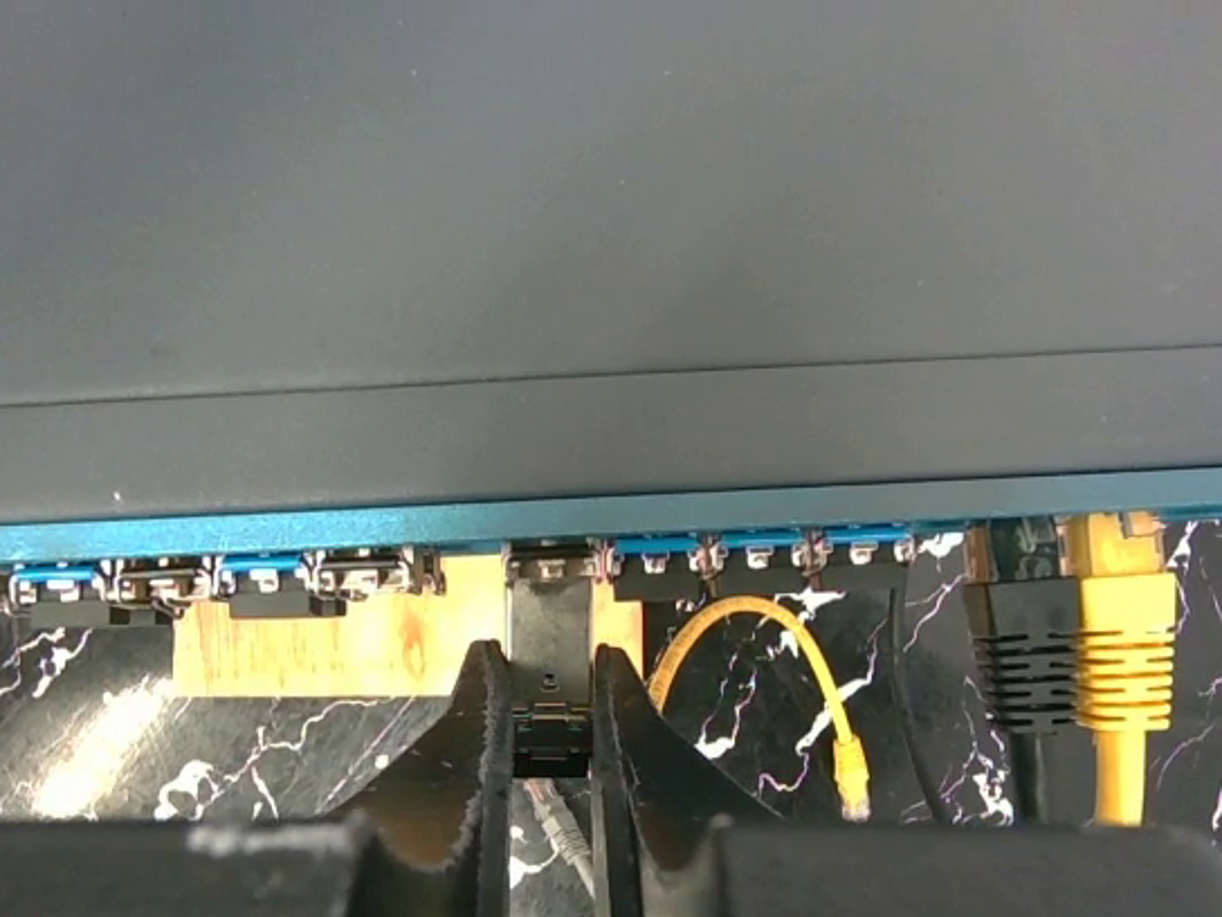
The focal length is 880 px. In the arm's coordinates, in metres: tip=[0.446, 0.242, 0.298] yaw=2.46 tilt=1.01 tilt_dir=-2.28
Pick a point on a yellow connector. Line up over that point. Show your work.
Yellow connector: at (1115, 556)
Going straight down, the gripper lands at: (557, 663)
Gap right in the picture ≈ 0.080 m
Gap up in the picture ≈ 0.014 m
Picture right, in the arm's axes = (cos(yaw), sin(yaw)) = (cos(2.46), sin(2.46)) = (-0.777, 0.630)
Picture up, in the arm's axes = (-sin(yaw), cos(yaw)) = (-0.630, -0.777)
Move = gap right · picture right + gap up · picture up = 0.080 · (-0.777, 0.630) + 0.014 · (-0.630, -0.777) = (-0.071, 0.040) m
New position = tip + move = (0.446, 0.242) + (-0.071, 0.040) = (0.375, 0.282) m
Length of the move = √((-0.071)² + 0.040²) = 0.081 m
Lined up to begin with (within 0.02 m)? 0.081 ≥ 0.02, so no
